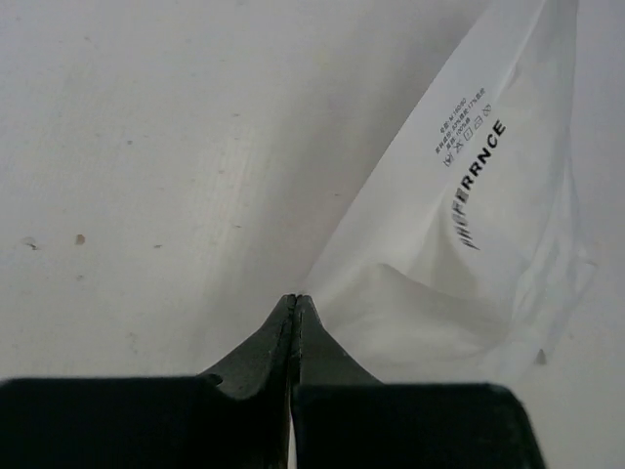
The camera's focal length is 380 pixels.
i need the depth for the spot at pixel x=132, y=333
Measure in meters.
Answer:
0.230 m
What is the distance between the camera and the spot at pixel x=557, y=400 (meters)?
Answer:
0.291 m
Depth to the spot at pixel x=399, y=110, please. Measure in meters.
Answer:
0.288 m
